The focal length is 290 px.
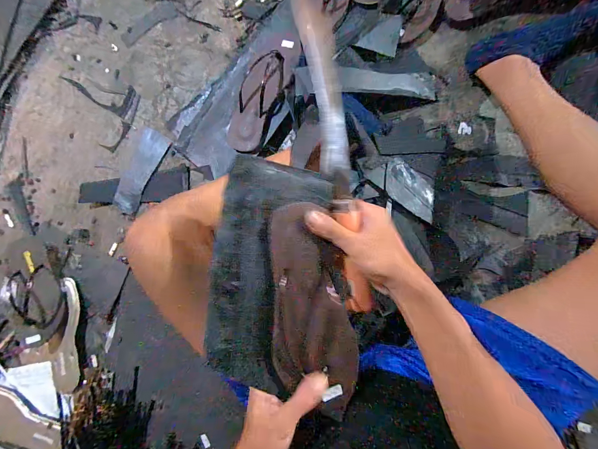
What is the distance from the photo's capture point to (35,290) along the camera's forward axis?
0.635 m

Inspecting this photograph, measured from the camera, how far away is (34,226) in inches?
27.55

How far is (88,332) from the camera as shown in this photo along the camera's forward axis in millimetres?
641

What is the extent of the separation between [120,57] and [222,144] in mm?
383

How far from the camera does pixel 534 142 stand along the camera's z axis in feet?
1.584

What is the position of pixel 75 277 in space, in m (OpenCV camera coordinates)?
(-0.512, 0.121, 0.659)

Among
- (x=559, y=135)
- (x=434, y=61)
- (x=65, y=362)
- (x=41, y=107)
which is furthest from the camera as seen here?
(x=41, y=107)

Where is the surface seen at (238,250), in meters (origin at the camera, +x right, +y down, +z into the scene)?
(-0.065, 0.028, 0.307)

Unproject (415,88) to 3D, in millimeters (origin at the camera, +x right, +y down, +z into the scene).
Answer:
(219, -257, 541)

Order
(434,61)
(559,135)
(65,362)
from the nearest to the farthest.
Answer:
(559,135), (434,61), (65,362)

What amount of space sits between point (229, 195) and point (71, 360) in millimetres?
623

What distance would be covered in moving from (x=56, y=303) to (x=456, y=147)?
90.1 centimetres

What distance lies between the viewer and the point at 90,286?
0.662 m

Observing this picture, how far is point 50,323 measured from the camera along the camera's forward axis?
638 millimetres

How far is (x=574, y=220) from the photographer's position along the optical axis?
44.1cm

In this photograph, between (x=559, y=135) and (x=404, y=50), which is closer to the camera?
(x=559, y=135)

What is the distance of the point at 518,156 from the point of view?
19.63 inches

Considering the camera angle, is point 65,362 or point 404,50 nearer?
point 404,50

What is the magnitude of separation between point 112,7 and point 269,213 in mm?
782

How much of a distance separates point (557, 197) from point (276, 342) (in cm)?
49.3

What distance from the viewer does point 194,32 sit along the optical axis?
664 millimetres

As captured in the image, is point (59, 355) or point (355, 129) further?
point (59, 355)

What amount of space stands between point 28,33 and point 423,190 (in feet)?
3.289
